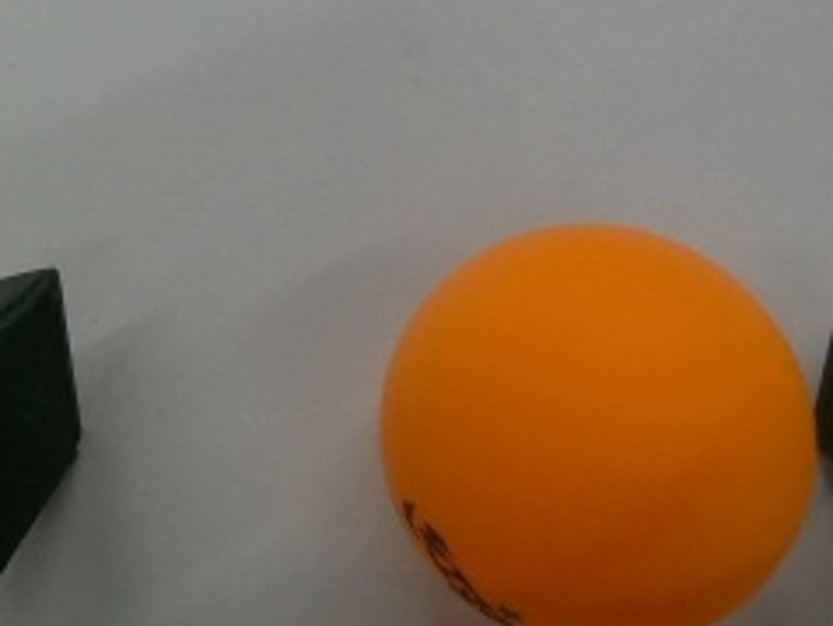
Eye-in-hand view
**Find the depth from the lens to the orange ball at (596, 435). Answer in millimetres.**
That's 60 millimetres.

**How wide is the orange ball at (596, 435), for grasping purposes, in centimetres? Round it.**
Probably around 4 centimetres.

